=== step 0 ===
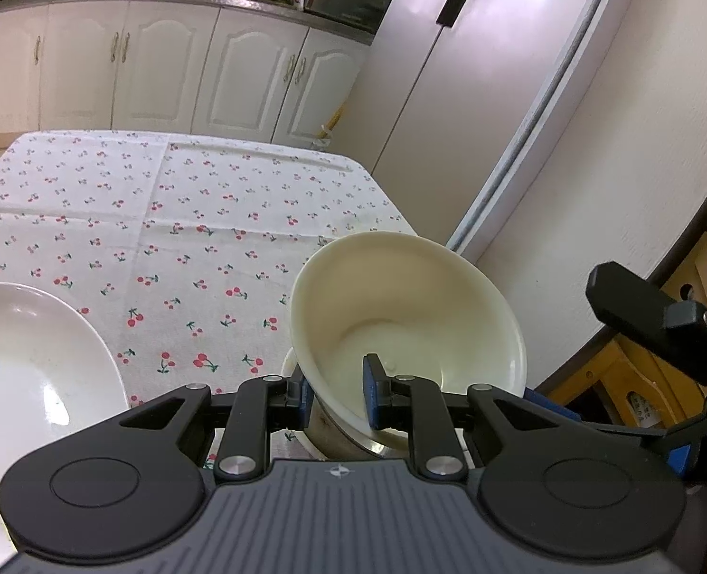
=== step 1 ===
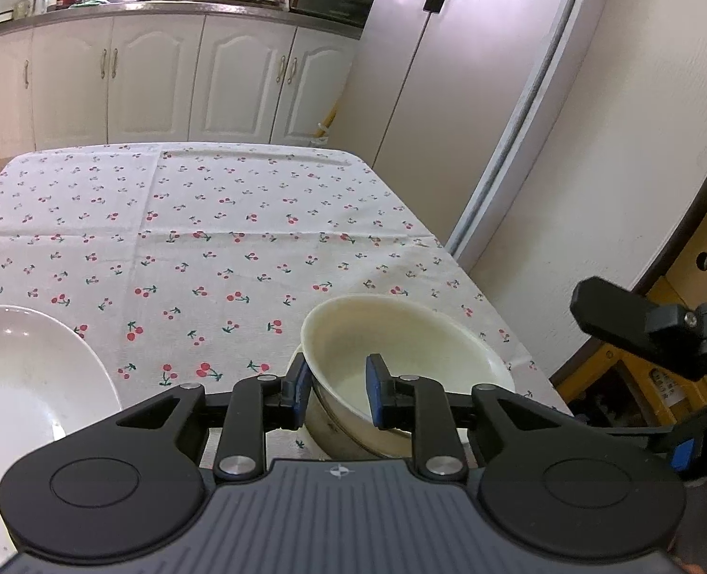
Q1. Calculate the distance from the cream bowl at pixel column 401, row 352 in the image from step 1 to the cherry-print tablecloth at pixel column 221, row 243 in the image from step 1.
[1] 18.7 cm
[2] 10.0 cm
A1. 1

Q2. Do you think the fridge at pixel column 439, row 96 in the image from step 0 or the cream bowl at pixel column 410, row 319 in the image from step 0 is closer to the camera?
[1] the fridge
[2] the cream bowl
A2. 2

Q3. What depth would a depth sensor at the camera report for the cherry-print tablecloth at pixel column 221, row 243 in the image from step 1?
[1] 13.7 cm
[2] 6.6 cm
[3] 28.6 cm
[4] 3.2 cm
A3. 3

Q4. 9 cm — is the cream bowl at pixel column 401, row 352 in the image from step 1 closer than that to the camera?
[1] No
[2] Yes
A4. 1

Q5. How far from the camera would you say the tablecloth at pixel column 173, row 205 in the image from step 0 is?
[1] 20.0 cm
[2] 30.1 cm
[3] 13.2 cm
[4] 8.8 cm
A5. 2

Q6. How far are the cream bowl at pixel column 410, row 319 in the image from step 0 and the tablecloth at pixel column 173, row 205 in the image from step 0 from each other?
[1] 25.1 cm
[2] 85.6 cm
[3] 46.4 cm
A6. 1

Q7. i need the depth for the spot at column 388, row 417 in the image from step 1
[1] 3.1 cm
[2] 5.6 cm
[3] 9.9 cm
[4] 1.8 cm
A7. 3

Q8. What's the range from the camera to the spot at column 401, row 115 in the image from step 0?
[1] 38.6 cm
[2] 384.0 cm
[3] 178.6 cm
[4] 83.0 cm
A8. 4

